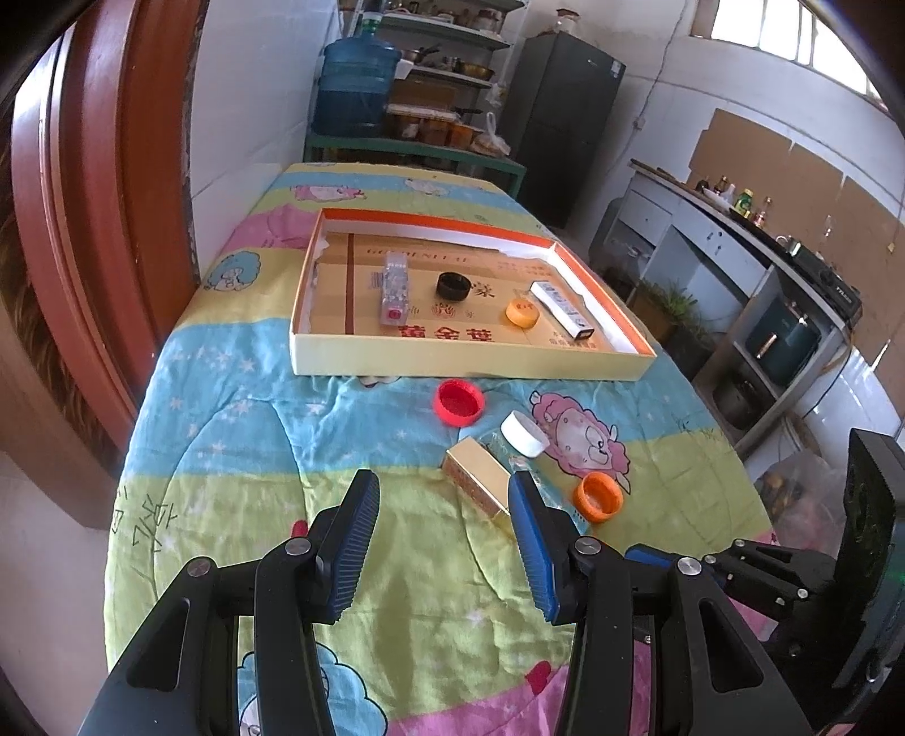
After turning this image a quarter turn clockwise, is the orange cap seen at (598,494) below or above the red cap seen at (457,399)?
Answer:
Below.
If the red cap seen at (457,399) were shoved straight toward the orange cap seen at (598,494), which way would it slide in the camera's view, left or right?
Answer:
Right.
